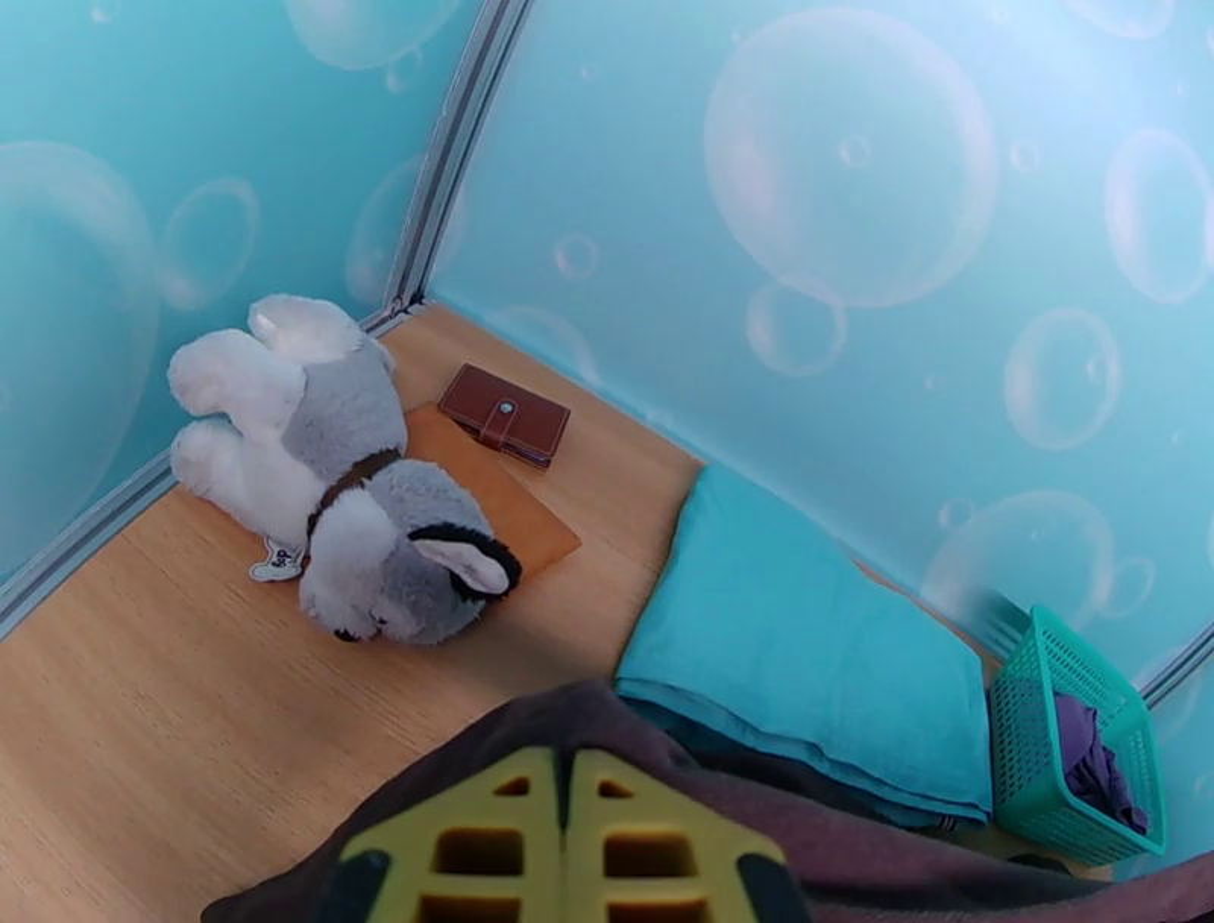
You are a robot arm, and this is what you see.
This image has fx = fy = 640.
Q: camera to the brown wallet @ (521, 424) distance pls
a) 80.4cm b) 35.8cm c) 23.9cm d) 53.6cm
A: d)
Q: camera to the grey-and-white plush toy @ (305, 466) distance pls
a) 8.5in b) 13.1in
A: b)
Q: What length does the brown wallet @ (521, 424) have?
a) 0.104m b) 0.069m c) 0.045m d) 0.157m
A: a)
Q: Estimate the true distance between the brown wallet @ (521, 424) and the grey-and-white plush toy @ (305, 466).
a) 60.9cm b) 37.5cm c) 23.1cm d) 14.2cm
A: c)
